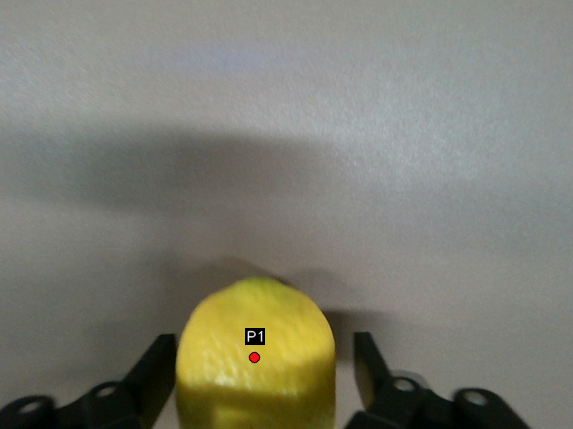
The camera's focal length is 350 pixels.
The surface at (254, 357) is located 0.055 m from the end effector's fingertips.
